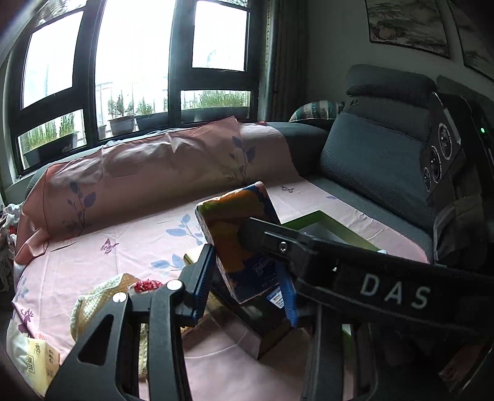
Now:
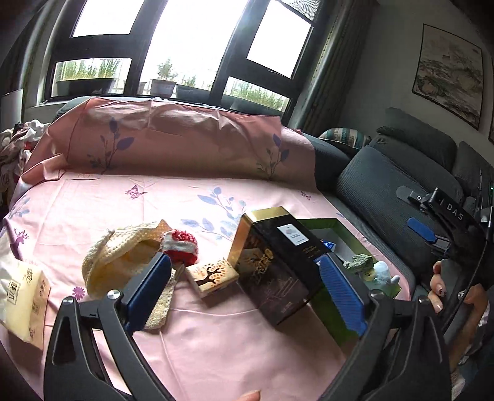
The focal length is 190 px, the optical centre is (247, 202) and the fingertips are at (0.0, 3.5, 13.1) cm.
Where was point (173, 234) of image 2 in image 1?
[135, 287]
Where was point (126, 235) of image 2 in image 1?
[96, 298]
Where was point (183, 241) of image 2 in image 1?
[147, 292]
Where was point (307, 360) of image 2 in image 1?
[299, 389]
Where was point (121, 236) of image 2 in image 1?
[93, 300]
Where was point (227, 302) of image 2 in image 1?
[204, 342]
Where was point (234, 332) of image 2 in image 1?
[214, 372]
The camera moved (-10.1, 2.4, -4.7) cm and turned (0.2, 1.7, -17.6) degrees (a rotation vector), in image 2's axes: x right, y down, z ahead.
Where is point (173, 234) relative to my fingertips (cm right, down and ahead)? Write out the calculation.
In image 1: (135, 287)
Lens distortion: too large to triangulate
Depth by eye ≈ 28.4 cm
Right of the camera ≈ -11.9 cm
Down from the camera ≈ 5.2 cm
Offset = (right, down, depth) − fingertips = (-11.9, 5.2, 28.4) − (0.0, 3.5, 13.1) = (-11.9, 1.7, 15.3) cm
Would the fingertips close on that exact spot? no
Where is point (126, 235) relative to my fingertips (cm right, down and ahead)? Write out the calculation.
In image 1: (96, 298)
Lens distortion: too large to triangulate
Depth by eye ≈ 23.5 cm
Right of the camera ≈ -17.7 cm
Down from the camera ≈ 4.9 cm
Offset = (right, down, depth) − fingertips = (-17.7, 4.9, 23.5) − (0.0, 3.5, 13.1) = (-17.7, 1.4, 10.4) cm
Would the fingertips close on that exact spot? no
